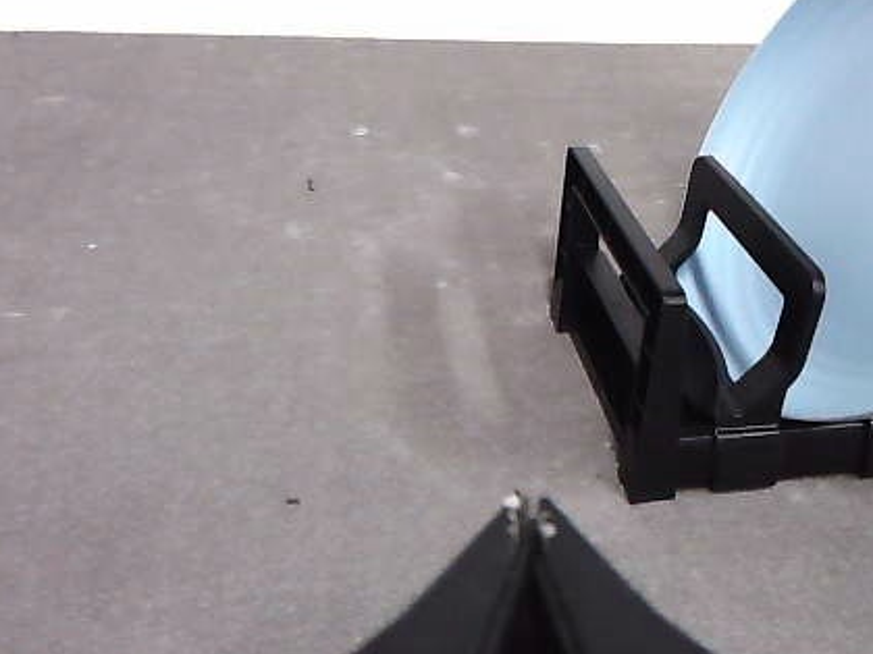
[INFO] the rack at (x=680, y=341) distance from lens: 11.2 inches
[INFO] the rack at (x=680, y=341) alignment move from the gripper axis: 1.8 inches to the right, then 1.1 inches down
